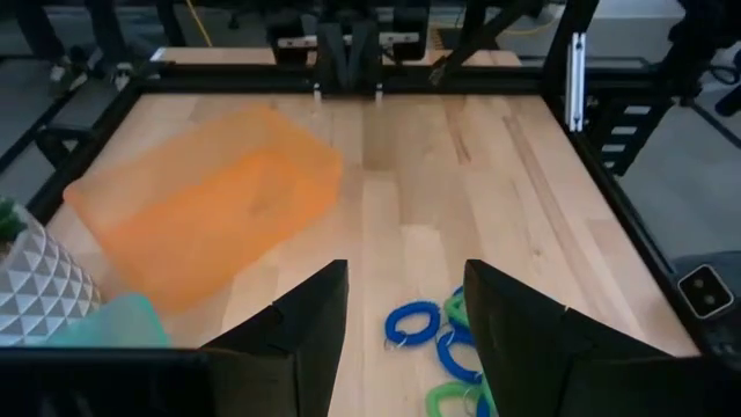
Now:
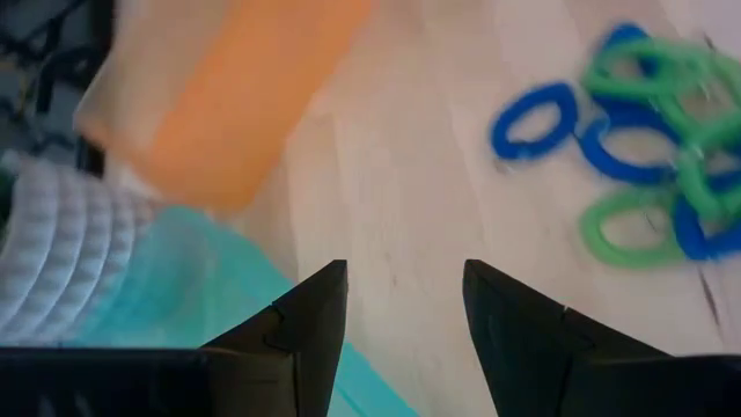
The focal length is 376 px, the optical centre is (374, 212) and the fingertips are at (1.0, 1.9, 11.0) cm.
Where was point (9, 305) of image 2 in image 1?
out of view
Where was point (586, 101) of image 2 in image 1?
[445, 318]
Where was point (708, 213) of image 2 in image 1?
[494, 410]
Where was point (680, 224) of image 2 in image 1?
[479, 413]
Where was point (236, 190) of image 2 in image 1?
[178, 297]
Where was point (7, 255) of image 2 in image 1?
out of view
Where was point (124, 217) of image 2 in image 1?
[74, 286]
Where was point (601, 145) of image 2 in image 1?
[448, 350]
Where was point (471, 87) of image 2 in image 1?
[382, 285]
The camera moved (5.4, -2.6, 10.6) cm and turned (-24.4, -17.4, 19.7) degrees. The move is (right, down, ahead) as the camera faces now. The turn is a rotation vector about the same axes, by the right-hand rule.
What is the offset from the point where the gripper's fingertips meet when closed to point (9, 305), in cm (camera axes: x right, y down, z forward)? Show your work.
In image 1: out of view, so can't triangulate
Depth by eye: about 22.7 cm
Right of the camera: about -22.2 cm
Down from the camera: about 5.7 cm
Offset = (right, down, depth) - fingertips = (-22.2, 5.7, 22.7) - (1.0, 1.9, 11.0) = (-23.2, 3.8, 11.7) cm
Between the fingers? no
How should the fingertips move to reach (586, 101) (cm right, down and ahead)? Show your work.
In image 1: (445, 318)
Lens distortion: small
Without the rotation = (445, 318) rotated by (24.4, 17.4, -19.7) degrees = (580, 104)
Parallax in x = 580 - 586 = -6 px, too small to triangulate
Depth by eye: about 22.9 cm
Right of the camera: about 13.1 cm
Down from the camera: about -6.8 cm
Offset = (right, down, depth) - fingertips = (13.1, -6.8, 22.9) - (1.0, 1.9, 11.0) = (12.1, -8.7, 11.9) cm
Between the fingers? no
